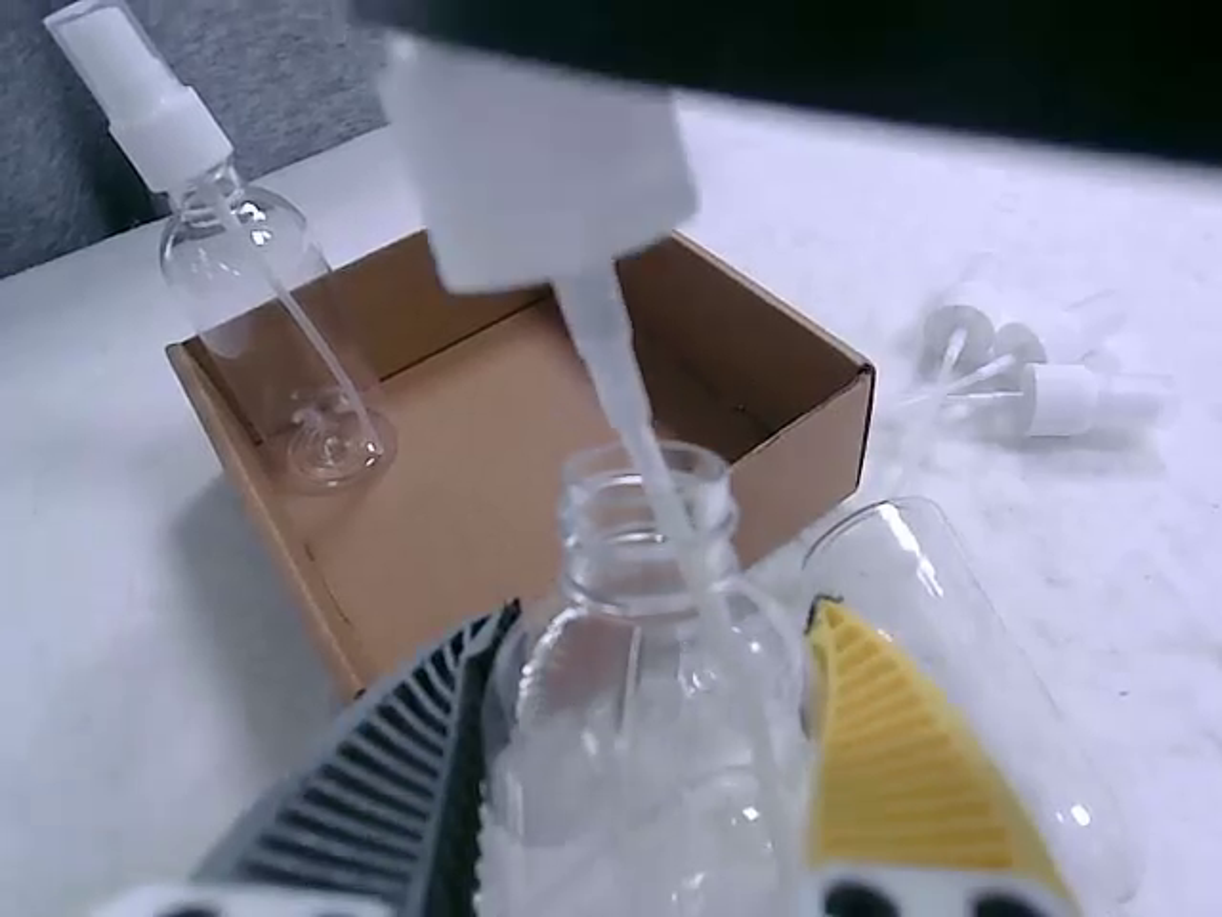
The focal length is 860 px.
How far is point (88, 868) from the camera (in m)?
0.220
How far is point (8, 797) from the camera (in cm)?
23.5
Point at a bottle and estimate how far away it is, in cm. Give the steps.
Position in the image: (243, 266)
Endpoints: (162, 268), (292, 204)
Span in the image = sqrt((292 - 162)**2 + (268 - 204)**2) = 145 px
Physical span ~ 3.9 cm
Distance from the camera = focal length * physical span / span in the image = 860 * 3.9 / 145 = 23.1 cm
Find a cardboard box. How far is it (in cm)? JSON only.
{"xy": [392, 558], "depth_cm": 27.0}
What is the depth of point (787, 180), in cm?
39.9
